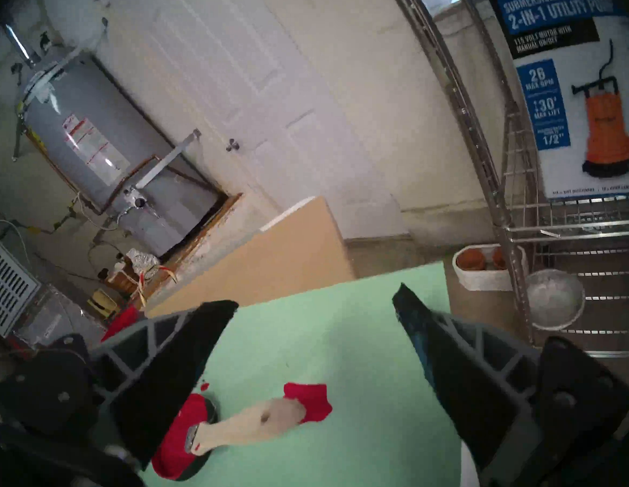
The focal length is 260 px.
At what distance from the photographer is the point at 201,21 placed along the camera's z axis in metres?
0.916

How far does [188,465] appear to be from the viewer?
0.520 feet

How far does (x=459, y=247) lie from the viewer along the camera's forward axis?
3.608 ft

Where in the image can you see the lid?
(180, 443)

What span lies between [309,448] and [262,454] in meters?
0.036

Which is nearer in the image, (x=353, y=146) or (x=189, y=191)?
(x=353, y=146)

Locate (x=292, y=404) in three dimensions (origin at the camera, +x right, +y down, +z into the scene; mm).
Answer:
(-14, 100, 155)

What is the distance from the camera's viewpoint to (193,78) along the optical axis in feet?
3.957

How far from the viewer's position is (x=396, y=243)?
139.3cm

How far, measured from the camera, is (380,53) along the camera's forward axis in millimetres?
705

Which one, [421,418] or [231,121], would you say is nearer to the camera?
[421,418]

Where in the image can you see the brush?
(248, 423)

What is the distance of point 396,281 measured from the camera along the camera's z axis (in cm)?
19.1

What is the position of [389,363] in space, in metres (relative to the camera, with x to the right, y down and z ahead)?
(0.044, 0.071, 0.149)

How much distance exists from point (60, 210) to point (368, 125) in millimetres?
2090

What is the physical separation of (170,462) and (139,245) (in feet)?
6.133

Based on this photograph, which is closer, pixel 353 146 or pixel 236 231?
pixel 353 146

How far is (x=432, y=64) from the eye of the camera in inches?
10.16

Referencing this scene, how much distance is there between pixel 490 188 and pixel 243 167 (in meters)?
1.479
